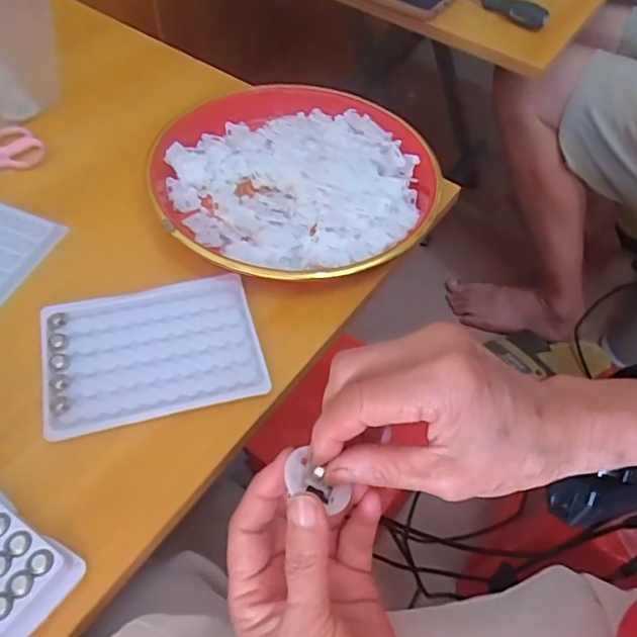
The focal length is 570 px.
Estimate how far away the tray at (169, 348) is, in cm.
35.9
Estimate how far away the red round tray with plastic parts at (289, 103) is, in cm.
44.8
